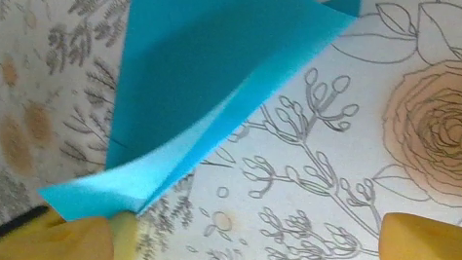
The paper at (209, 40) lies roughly 7 cm from the fingertips.
